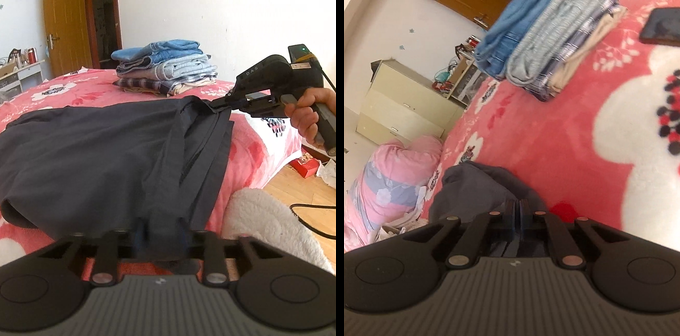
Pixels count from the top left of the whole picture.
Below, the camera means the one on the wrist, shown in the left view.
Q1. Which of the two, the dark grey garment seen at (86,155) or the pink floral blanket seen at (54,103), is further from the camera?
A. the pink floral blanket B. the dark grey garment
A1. A. the pink floral blanket

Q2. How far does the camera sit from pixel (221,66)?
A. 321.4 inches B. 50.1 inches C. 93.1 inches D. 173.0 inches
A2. B. 50.1 inches

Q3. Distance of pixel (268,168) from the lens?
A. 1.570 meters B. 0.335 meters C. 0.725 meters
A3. B. 0.335 meters

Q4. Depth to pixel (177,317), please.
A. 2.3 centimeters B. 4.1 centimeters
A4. B. 4.1 centimeters

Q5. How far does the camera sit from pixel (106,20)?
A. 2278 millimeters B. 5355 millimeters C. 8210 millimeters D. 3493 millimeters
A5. A. 2278 millimeters

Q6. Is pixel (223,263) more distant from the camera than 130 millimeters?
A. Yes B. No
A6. B. No

